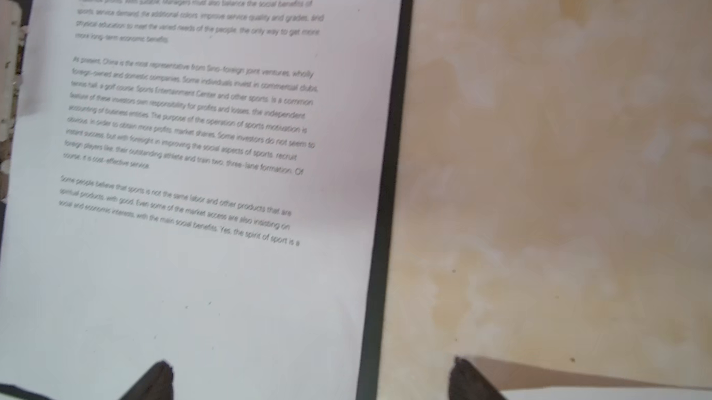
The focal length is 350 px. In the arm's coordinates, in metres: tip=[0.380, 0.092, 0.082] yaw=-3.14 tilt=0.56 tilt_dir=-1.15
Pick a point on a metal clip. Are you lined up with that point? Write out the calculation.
Metal clip: pixel (9, 31)
Going straight down, the gripper lands at: (341, 303)
Gap right in the picture ≈ -0.170 m
Gap up in the picture ≈ 0.128 m
Picture right, in the arm's axes = (cos(yaw), sin(yaw)) = (cos(-3.14), sin(-3.14)) = (-1.000, -0.002)
Picture up, in the arm's axes = (-sin(yaw), cos(yaw)) = (0.002, -1.000)
Move = gap right * picture right + gap up * picture up = -0.170 * (-1.000, -0.002) + 0.128 * (0.002, -1.000) = (0.170, -0.128) m
Goal = tip + move = (0.380, 0.092) + (0.170, -0.128) = (0.550, -0.036) m
Length of the move = sqrt(0.170^2 + (-0.128)^2) = 0.213 m
Lined up (within 0.02 m)? 0.213 >= 0.02, so no
